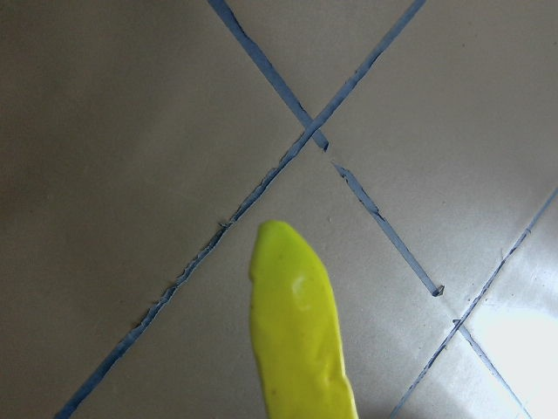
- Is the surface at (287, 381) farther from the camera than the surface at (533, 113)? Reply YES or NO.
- NO.
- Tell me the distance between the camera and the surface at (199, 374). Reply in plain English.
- The camera is separated from the surface at (199, 374) by 36.0 cm.
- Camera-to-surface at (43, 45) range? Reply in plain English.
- Measured from the camera, the surface at (43, 45) is 23.2 cm away.
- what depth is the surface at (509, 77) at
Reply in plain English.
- In camera coordinates, the surface at (509, 77) has a depth of 46.7 cm.
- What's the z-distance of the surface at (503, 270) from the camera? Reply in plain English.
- From the look of it, the surface at (503, 270) is 59.3 cm from the camera.
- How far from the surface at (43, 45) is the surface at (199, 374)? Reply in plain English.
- Straight-line distance, the surface at (199, 374) to the surface at (43, 45): 28.0 cm.
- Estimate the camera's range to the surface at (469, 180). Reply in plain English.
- The surface at (469, 180) appears at a camera distance of 48.5 cm.
